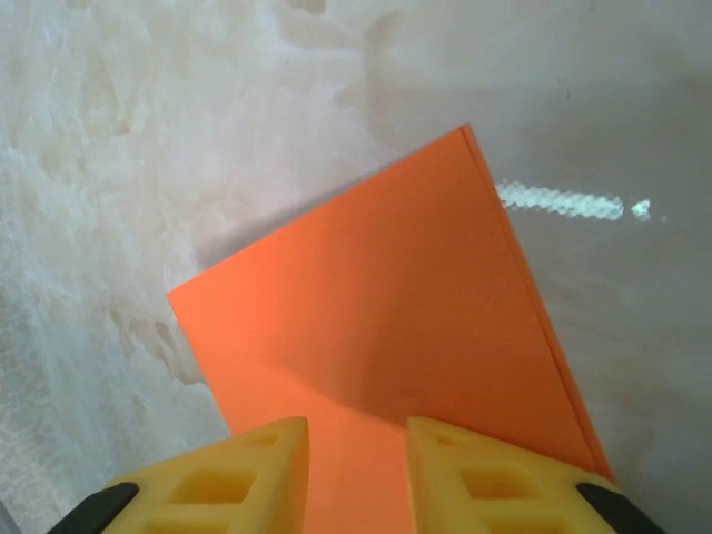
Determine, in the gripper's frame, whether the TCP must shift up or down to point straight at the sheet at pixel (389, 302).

up

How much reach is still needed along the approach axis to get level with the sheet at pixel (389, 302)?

0.3 in

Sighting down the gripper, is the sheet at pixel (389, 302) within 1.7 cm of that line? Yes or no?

no

